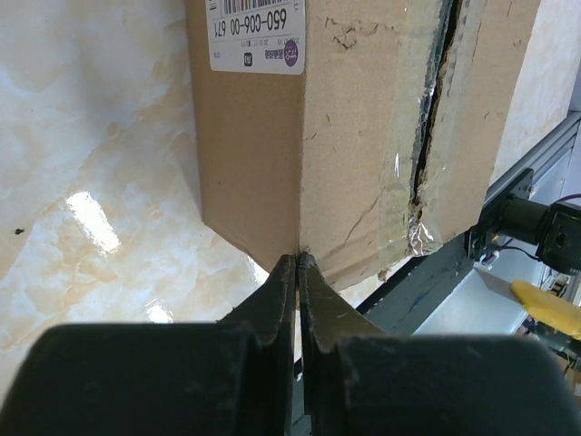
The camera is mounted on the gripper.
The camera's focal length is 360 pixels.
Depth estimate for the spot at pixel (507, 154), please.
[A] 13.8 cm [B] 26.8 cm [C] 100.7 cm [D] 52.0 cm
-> [D] 52.0 cm
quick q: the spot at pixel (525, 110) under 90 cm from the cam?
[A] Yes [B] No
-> [A] Yes
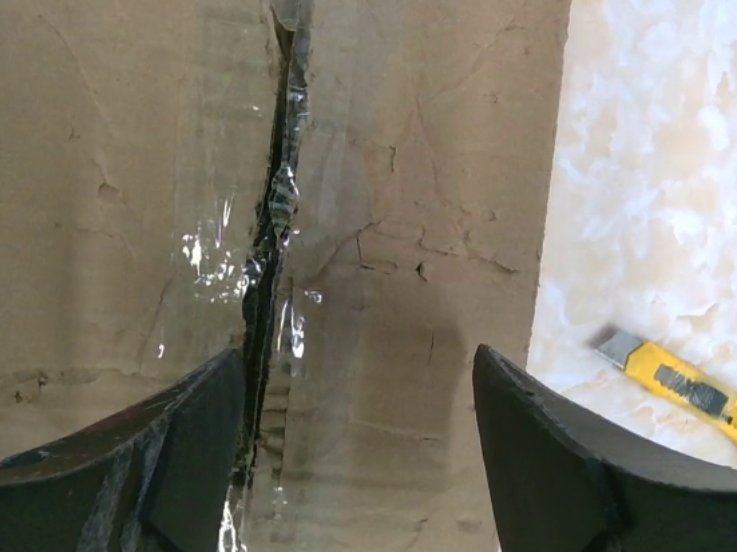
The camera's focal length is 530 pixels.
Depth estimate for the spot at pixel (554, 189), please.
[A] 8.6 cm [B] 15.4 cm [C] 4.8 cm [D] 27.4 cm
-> [D] 27.4 cm
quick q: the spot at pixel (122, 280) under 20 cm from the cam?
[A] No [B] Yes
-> [B] Yes
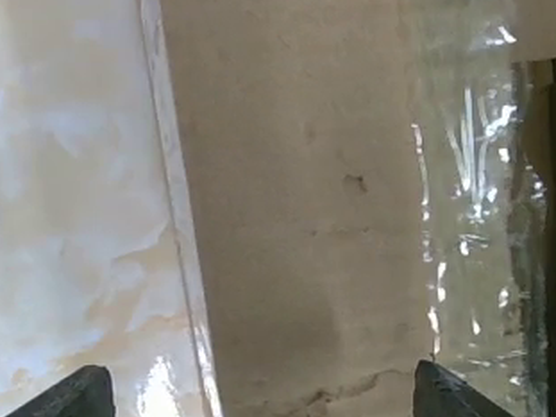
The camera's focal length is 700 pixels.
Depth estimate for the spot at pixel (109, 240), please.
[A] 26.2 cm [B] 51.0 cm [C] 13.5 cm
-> [A] 26.2 cm
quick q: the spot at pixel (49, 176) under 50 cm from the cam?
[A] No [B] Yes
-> [B] Yes
